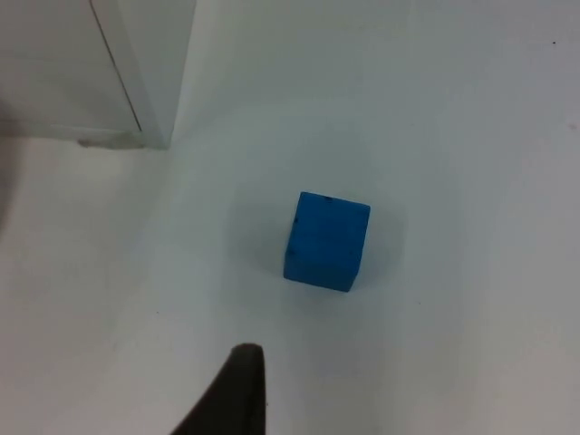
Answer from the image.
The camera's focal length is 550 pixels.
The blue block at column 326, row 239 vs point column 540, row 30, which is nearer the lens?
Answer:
The blue block at column 326, row 239 is nearer the lens.
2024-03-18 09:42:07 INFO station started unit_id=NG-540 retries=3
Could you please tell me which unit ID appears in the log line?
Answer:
NG-540
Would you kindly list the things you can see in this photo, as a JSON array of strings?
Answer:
["blue cube", "pale surface", "white boxy object at the upper left", "dark shape at the bottom edge"]
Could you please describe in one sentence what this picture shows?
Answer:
A small blue cube rests on a plain pale surface, with part of a white boxy object at the upper left and a dark shape, probably part of the gripper, at the bottom edge.
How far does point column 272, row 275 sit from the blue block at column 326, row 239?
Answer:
Best guess: 6.3 centimeters.
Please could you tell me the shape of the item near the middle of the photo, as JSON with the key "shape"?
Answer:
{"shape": "cube"}
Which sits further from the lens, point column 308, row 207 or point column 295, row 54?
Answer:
point column 295, row 54
